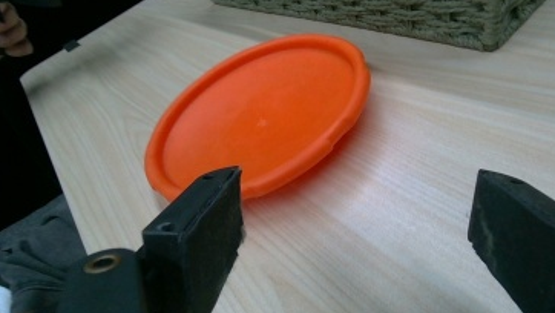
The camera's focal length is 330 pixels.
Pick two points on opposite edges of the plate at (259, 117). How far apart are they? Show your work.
Physical span ≈ 14.2 cm
Opposite edges: (152, 187), (362, 56)
Apparent span = √((362 − 152)² + (187 − 56)²) = 248 px
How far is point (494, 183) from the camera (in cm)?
8.3
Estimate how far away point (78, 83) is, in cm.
41.0
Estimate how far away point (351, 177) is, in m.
0.172
